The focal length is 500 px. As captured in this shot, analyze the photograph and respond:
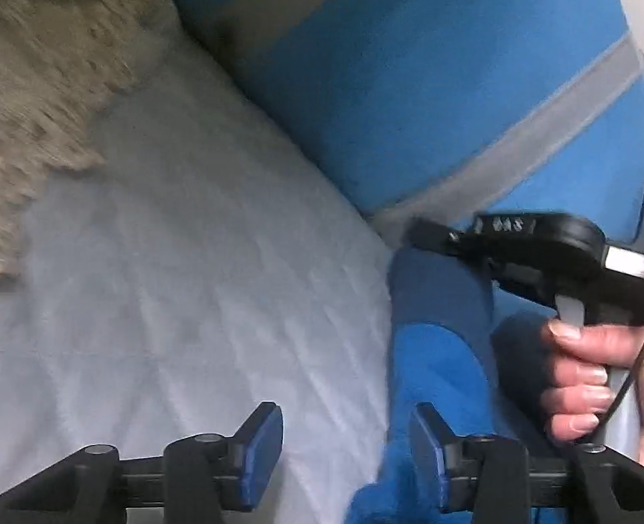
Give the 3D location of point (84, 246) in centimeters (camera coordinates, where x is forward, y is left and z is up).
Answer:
(15.7, 8.3, 0.7)

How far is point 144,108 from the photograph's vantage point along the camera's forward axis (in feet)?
0.750

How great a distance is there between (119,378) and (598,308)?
0.245 metres

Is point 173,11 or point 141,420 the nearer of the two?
point 141,420

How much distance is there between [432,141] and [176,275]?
0.216 metres

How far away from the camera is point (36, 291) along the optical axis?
0.132 m

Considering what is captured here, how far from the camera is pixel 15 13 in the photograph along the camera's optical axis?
17.6 cm

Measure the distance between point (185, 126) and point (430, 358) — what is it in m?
0.176

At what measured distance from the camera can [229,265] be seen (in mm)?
212

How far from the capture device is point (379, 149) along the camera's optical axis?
335 millimetres

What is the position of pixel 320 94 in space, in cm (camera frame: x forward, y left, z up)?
(32.2, 0.2, 11.5)

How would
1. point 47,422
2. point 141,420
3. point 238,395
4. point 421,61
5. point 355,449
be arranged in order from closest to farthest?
point 47,422 → point 141,420 → point 238,395 → point 355,449 → point 421,61

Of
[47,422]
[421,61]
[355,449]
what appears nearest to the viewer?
[47,422]

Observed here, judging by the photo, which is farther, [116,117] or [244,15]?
[244,15]

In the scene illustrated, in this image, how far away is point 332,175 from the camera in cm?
35.7

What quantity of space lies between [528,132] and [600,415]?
0.210m

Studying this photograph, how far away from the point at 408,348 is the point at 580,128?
24.0 cm

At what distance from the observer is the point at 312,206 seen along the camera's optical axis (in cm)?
30.9

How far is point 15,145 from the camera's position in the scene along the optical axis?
14.8 centimetres

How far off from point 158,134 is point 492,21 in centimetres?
23.1

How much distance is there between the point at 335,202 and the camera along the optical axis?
0.341m

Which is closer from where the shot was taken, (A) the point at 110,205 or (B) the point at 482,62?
(A) the point at 110,205

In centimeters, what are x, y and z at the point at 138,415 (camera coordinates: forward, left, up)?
(13.3, 5.5, -4.5)
